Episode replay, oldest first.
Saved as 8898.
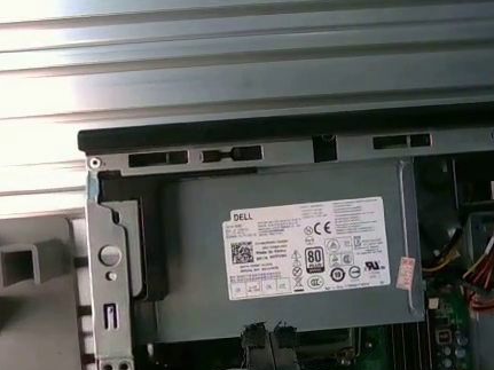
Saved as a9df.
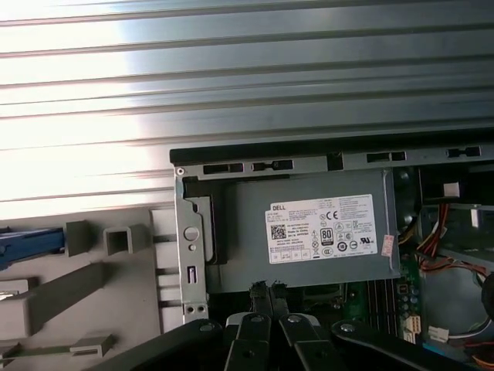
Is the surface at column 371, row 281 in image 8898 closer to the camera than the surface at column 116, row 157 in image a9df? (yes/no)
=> yes
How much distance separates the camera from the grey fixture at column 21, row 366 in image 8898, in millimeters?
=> about 359 mm
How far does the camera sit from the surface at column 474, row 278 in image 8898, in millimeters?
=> about 324 mm
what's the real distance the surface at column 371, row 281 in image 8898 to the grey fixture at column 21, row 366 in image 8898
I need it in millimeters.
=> about 299 mm
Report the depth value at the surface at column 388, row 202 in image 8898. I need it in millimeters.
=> about 218 mm
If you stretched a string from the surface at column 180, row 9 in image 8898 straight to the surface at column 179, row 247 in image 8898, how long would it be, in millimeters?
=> about 240 mm
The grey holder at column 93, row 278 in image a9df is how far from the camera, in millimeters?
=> about 342 mm
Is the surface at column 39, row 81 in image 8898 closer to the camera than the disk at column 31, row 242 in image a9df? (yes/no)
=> no
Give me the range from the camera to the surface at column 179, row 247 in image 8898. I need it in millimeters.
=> about 213 mm
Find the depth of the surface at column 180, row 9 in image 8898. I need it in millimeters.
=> about 375 mm
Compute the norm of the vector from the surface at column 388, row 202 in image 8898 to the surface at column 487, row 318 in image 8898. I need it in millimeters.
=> about 222 mm
